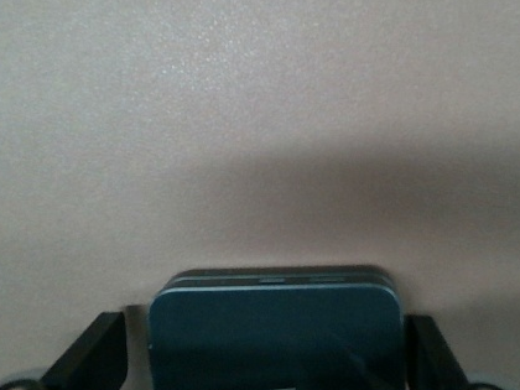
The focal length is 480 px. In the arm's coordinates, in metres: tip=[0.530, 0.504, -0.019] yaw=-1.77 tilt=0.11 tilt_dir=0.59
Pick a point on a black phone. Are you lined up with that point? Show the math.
Black phone: at (276, 360)
Spot straight below the gripper: (271, 327)
Gap right in the picture ≈ 0.006 m
Gap up in the picture ≈ 0.002 m
Picture right, in the arm's axes = (cos(yaw), sin(yaw)) = (cos(-1.77), sin(-1.77)) = (-0.198, -0.980)
Picture up, in the arm's axes = (-sin(yaw), cos(yaw)) = (0.980, -0.198)
Move = gap right × picture right + gap up × picture up = 0.006 × (-0.198, -0.980) + 0.002 × (0.980, -0.198) = (0.001, -0.006) m
Target = tip + move = (0.530, 0.504) + (0.001, -0.006) = (0.531, 0.498) m
Distance to move = √(0.001² + (-0.006)²) = 0.006 m
Lined up (within 0.02 m)? 0.006 < 0.02, so yes
